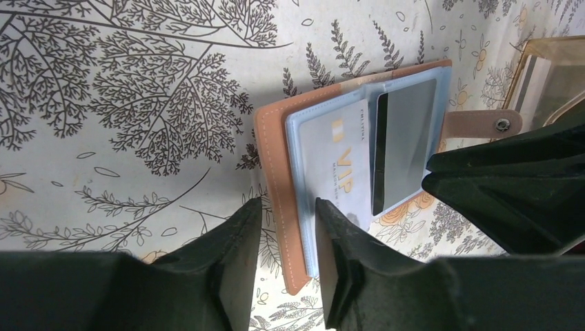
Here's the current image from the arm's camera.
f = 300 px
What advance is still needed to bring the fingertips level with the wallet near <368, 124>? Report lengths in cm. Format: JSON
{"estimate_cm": 4.7}
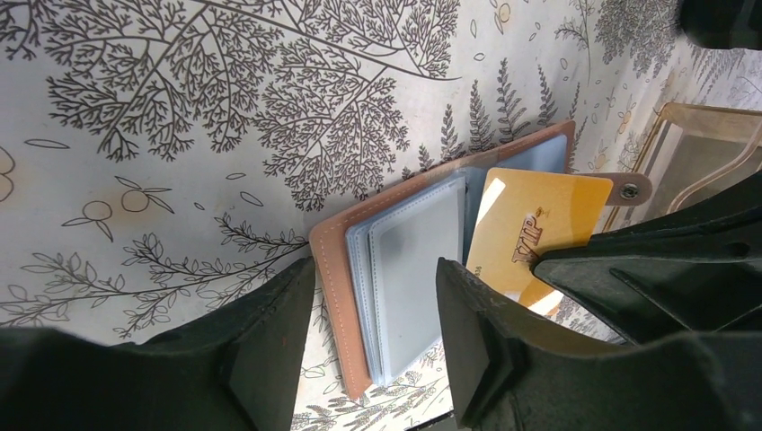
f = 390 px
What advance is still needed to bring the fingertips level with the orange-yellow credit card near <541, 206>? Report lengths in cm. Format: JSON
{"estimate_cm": 3.6}
